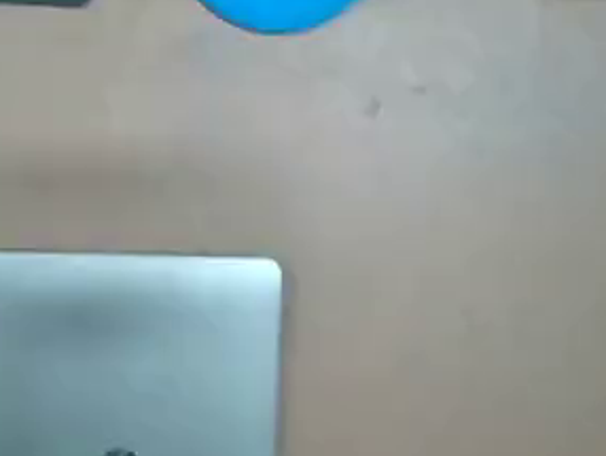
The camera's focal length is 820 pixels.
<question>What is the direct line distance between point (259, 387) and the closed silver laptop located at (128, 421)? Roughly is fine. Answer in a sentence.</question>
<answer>Measured in 3D, the distance from point (259, 387) to the closed silver laptop located at (128, 421) is 10 cm.</answer>
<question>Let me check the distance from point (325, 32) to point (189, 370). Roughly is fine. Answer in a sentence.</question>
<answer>The distance from point (325, 32) to point (189, 370) is 25 cm.</answer>
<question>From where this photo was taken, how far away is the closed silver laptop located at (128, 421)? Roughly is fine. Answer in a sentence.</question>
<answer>The camera is separated from the closed silver laptop located at (128, 421) by 56 cm.</answer>
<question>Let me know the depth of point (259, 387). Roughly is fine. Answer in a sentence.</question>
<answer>In camera coordinates, point (259, 387) has a depth of 57 cm.</answer>
